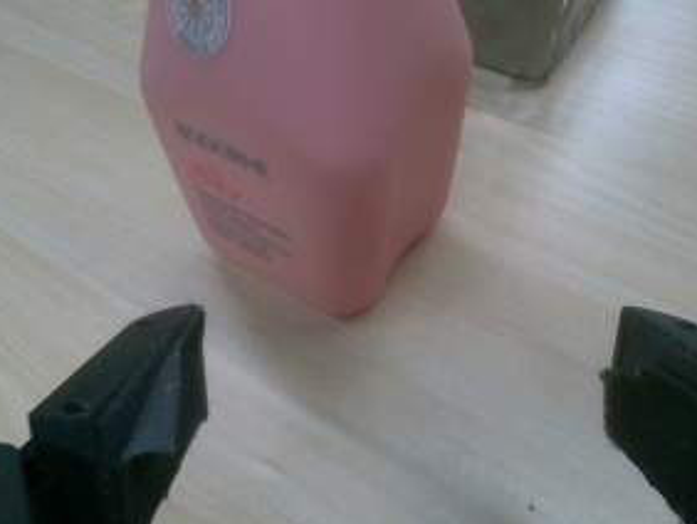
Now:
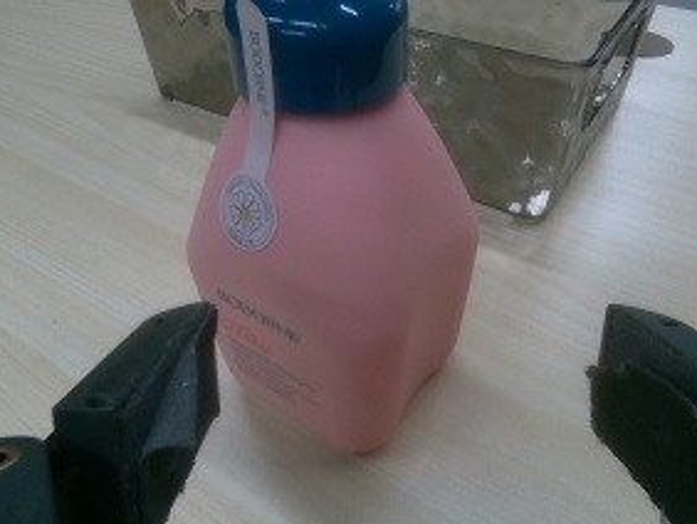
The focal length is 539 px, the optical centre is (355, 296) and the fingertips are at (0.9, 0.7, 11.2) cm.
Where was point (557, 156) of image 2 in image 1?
[560, 9]
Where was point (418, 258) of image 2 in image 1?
[400, 74]
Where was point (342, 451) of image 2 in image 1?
[322, 313]
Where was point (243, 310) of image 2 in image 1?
[205, 144]
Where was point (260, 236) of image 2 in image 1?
[214, 36]
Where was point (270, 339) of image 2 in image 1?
[237, 180]
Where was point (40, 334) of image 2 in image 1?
out of view
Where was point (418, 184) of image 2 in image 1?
out of view
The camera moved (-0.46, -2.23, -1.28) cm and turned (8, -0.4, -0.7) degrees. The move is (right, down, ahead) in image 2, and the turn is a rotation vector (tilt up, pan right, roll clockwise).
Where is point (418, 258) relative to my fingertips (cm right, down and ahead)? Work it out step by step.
Same point in image 1: (400, 74)
Lens distortion: small
Without the rotation = (400, 74) rotated by (-8, 0.4, 0.7) degrees = (404, 158)
Shift in y = 158 - 258 = -100 px
Pixels from centre = 158 - 296 = -138 px
Depth = (focal length · move down - pixels from centre · move ahead) / shift = (539 · (-2.23) - (-138) · (-1.28)) / (-100) = (-1201.97 - 176.64) / (-100) = -1378.61 / (-100) = 13.8 cm
Right of the camera = (x - centre x) · depth / focal length = (418 - 355) · 13.8 / 539 = 1.6 cm
Down from the camera = (y - centre y) · depth / focal length = (258 - 296) · 13.8 / 539 = -1.0 cm
From the fingertips = (right, down, depth) - fingertips = (1.6, -1.0, 13.8) - (0.9, 0.7, 11.2) = (0.7, -1.7, 2.6) cm
If I closed now, would that point be between the fingertips? no
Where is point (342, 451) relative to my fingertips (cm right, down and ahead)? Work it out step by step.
Same point in image 1: (322, 313)
Lens distortion: small
Without the rotation = (322, 313) rotated by (-8, 0.4, 0.7) degrees = (325, 389)
Shift in y = 389 - 451 = -62 px
Pixels from centre = 389 - 296 = 93 px
Depth = (focal length · move down - pixels from centre · move ahead) / shift = (539 · (-2.23) - 93 · (-1.28)) / (-62) = (-1201.97 - (-119.04)) / (-62) = -1082.93 / (-62) = 17.5 cm
Right of the camera = (x - centre x) · depth / focal length = (342 - 355) · 17.5 / 539 = -0.4 cm
Down from the camera = (y - centre y) · depth / focal length = (451 - 296) · 17.5 / 539 = 5.0 cm
From the fingertips = (right, down, depth) - fingertips = (-0.4, 5.0, 17.5) - (0.9, 0.7, 11.2) = (-1.3, 4.3, 6.3) cm
If I closed now, would that point be between the fingertips? no
